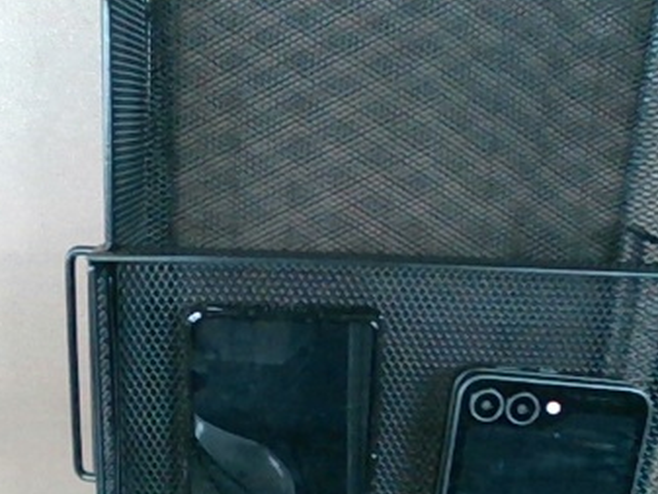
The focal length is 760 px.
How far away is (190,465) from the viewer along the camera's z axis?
27.6cm

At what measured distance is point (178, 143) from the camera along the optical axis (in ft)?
1.263

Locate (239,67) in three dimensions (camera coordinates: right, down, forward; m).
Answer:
(-0.045, -0.088, 0.382)

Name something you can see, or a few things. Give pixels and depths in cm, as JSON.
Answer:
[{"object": "small squarish black phone", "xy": [537, 479], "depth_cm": 27.9}, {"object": "longer black slab", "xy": [280, 491], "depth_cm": 27.9}]

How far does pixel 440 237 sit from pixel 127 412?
0.194 meters

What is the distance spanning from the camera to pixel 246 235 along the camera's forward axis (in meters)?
0.395

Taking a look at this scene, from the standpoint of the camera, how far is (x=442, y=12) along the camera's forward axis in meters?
0.386

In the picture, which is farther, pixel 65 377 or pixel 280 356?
pixel 65 377

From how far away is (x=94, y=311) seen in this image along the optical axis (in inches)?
10.19

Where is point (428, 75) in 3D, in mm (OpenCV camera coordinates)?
(49, -85, 390)

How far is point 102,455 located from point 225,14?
0.724ft

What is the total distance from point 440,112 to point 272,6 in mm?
98

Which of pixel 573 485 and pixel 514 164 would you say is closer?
pixel 573 485

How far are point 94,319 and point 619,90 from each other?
28.7 centimetres

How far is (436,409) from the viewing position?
291 mm

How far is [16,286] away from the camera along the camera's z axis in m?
0.390

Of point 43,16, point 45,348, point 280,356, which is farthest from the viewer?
point 45,348

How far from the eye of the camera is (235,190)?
0.391 metres
